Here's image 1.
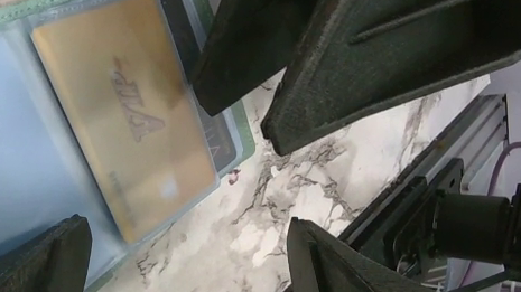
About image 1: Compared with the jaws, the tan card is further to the left in the image.
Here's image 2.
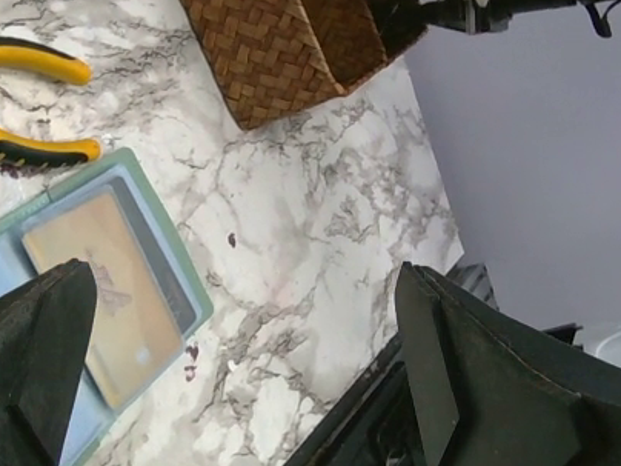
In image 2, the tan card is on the left.
